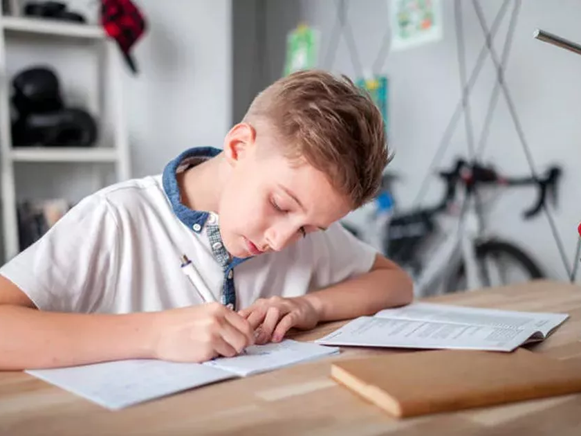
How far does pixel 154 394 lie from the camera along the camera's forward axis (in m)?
0.61

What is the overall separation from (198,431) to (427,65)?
152cm

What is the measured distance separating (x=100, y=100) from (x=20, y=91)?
319 millimetres

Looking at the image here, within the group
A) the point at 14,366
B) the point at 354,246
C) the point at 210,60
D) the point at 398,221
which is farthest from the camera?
the point at 210,60

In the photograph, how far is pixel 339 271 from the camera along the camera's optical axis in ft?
3.83

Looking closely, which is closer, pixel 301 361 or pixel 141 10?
pixel 301 361

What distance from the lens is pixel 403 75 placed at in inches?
75.1

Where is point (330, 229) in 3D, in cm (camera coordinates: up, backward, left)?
(-2, -118, -8)

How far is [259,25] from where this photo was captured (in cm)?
256

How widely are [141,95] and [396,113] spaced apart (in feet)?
3.02

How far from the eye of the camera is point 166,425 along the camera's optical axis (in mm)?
544

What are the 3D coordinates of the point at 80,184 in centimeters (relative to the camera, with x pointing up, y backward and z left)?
(12, -219, 72)

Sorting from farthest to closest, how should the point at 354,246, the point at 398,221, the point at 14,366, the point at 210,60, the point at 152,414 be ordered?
the point at 210,60 > the point at 398,221 > the point at 354,246 > the point at 14,366 > the point at 152,414

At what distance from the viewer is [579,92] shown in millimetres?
1429

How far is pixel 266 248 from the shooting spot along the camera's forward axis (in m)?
0.89

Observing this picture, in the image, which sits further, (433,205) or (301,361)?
(433,205)

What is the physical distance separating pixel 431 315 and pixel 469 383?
37 centimetres

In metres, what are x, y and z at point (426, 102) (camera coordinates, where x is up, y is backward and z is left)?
(0.34, -1.84, -0.40)

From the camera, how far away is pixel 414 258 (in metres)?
1.92

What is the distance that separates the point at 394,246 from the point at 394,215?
102mm

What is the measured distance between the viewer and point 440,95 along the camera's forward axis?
1.79 m

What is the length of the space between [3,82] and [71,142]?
0.85 feet

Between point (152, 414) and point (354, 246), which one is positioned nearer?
point (152, 414)
